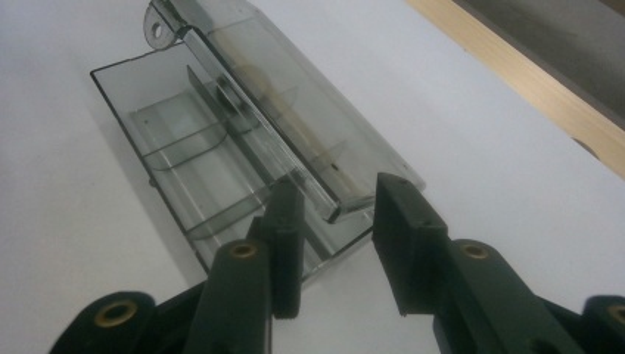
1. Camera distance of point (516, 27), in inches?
66.7 in
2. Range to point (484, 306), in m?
0.054 m
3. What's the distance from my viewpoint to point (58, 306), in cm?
17.6 cm
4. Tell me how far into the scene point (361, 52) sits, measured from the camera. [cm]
31.6 cm
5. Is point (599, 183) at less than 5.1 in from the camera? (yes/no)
No
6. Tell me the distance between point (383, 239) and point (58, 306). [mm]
191 mm
